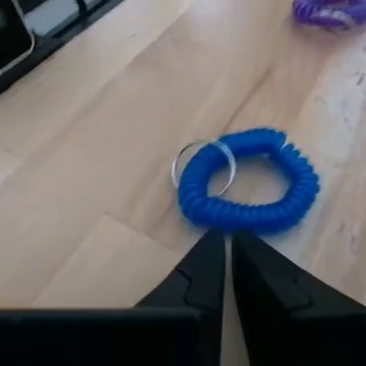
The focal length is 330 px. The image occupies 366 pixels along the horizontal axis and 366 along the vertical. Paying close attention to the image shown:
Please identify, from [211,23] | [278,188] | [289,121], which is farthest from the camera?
[211,23]

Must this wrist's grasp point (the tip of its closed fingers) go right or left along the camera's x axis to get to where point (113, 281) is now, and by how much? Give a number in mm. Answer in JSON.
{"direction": "left", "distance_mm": 37}

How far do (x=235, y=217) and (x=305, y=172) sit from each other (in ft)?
0.11

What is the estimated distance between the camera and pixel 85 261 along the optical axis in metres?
0.11

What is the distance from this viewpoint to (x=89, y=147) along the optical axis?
14.6cm

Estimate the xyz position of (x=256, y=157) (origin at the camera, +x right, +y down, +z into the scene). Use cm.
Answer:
(3.1, -1.0, 13.6)

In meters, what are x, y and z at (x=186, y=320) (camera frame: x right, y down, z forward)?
(0.000, 0.015, 0.035)

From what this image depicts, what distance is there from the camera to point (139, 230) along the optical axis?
120 millimetres

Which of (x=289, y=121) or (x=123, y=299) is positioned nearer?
(x=123, y=299)

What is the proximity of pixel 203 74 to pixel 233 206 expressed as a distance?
0.282 feet

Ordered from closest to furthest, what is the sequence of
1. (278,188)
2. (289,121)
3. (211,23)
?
(278,188) → (289,121) → (211,23)

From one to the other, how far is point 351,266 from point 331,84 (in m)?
0.10

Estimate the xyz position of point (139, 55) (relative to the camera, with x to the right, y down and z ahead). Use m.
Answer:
(-0.024, -0.070, 0.184)

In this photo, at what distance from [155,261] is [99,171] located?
0.05 metres

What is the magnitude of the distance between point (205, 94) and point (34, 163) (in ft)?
0.28

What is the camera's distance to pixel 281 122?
14.8cm

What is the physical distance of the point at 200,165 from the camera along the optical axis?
0.416 feet

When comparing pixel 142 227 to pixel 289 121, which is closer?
pixel 142 227

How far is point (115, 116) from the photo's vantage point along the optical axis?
15.6 centimetres

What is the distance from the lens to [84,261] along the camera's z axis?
0.11 m

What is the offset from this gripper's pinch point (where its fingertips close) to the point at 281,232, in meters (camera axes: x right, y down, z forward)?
(0.020, -0.002, 0.007)

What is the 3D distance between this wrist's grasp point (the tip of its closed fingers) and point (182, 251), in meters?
0.02

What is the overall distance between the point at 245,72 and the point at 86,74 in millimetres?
83

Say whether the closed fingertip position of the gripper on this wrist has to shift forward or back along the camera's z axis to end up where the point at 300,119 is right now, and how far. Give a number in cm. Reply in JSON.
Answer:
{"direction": "forward", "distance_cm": 3.9}

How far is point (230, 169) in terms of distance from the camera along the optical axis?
0.435 ft

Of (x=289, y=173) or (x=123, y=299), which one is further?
(x=289, y=173)

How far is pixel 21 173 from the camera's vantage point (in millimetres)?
139
